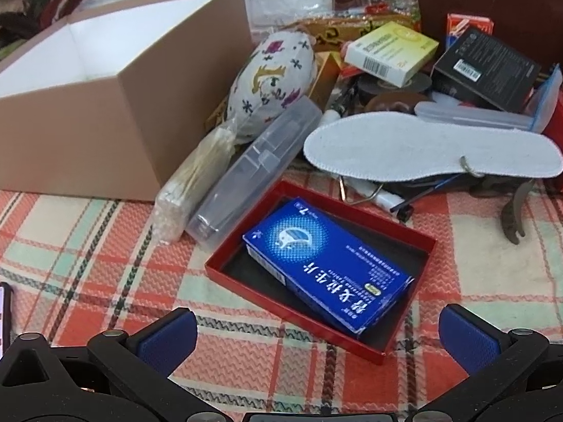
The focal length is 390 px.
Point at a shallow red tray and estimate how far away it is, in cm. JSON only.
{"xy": [407, 248], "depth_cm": 28.3}
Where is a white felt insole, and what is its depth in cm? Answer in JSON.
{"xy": [368, 146], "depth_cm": 30.1}
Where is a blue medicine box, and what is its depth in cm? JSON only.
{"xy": [342, 278], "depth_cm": 24.8}
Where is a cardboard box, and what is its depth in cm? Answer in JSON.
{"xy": [99, 106], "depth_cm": 23.3}
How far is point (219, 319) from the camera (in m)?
0.248
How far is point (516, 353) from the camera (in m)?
0.082
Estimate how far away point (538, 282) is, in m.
0.258
